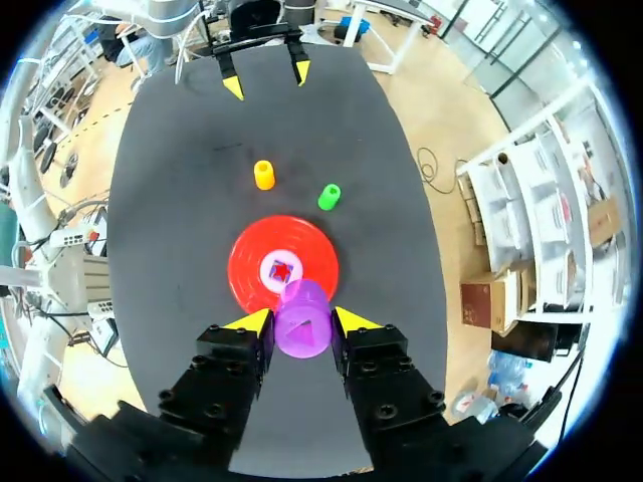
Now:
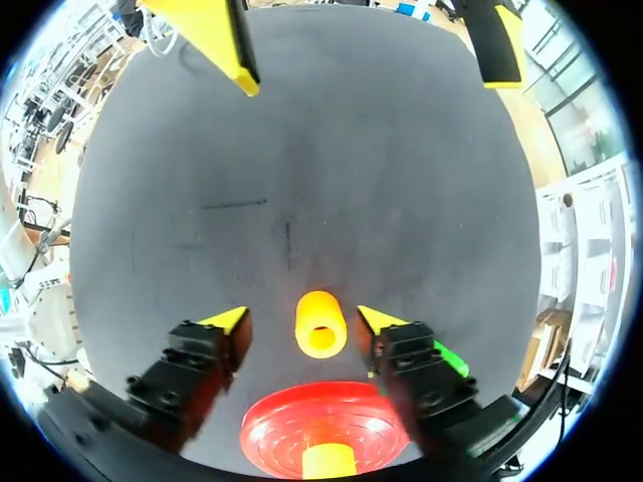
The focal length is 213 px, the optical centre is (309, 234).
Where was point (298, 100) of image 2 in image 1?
[254, 107]
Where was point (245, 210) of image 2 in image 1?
[234, 148]
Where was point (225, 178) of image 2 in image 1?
[225, 138]
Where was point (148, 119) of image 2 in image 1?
[177, 118]
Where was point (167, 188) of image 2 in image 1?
[195, 145]
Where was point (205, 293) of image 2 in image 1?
[216, 183]
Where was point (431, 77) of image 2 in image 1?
[322, 85]
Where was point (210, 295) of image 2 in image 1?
[218, 183]
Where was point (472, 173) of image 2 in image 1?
[341, 124]
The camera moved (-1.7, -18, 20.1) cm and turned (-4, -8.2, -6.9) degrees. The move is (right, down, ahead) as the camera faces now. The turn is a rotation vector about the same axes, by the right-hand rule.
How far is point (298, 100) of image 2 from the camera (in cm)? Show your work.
Same point in image 1: (254, 107)
Lens distortion: too large to triangulate
Depth by eye ~ 16.9 cm
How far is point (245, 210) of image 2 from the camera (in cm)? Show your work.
Same point in image 1: (234, 148)
Lens distortion: too large to triangulate
Depth by eye ~ 16.0 cm
